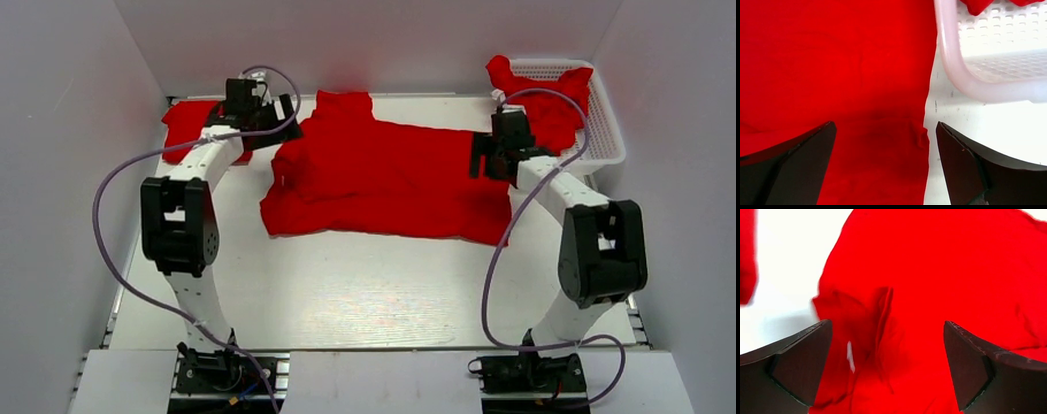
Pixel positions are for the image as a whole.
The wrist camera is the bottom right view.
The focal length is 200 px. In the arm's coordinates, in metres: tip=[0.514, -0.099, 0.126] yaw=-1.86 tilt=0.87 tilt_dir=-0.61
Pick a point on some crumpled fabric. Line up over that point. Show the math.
Crumpled fabric: at (903, 310)
Where the gripper would land: (859, 310)
Error right in the picture ≈ 0.057 m
Error up in the picture ≈ -0.003 m
Picture right, in the arm's axes = (cos(yaw), sin(yaw)) = (cos(-1.86), sin(-1.86)) = (-0.285, -0.958)
Picture up, in the arm's axes = (-sin(yaw), cos(yaw)) = (0.958, -0.285)
Move = error right × picture right + error up × picture up = 0.057 × (-0.285, -0.958) + (-0.003) × (0.958, -0.285) = (-0.019, -0.054) m
Goal = tip + move = (0.514, -0.099) + (-0.019, -0.054) = (0.495, -0.153) m
Length of the move = √((-0.019)² + (-0.054)²) = 0.057 m
Lined up already (within 0.02 m)? 0.057 ≥ 0.02, so no
